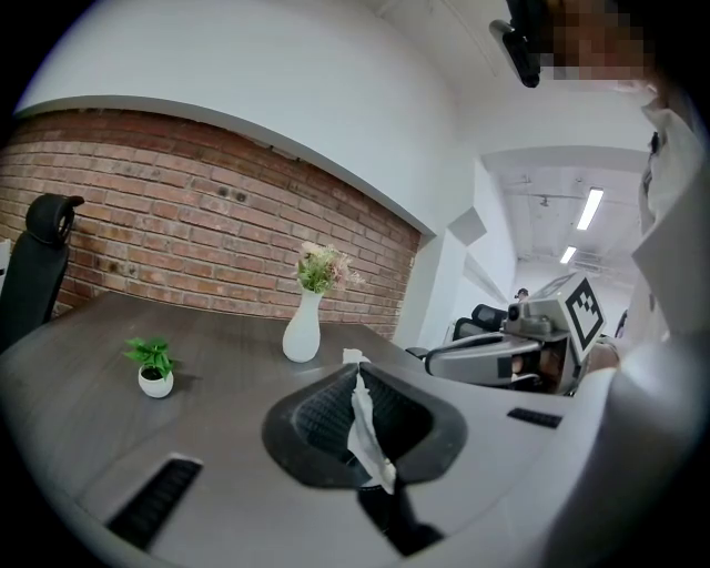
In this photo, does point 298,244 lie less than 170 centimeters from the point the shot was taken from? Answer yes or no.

Yes

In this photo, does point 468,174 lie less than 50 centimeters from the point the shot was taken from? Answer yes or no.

No

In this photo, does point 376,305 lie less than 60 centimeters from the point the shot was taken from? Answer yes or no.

No

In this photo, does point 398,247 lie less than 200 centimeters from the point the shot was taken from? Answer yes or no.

Yes

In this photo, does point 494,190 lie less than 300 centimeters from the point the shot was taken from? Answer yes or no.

Yes

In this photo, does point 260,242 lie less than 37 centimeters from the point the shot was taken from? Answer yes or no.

No

